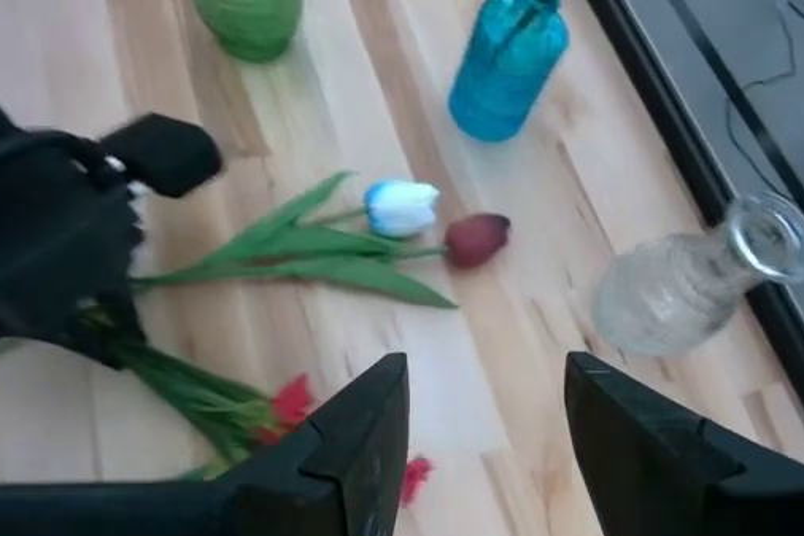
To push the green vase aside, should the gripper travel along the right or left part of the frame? Left.
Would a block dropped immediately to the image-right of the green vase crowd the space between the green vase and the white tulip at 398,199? Yes.
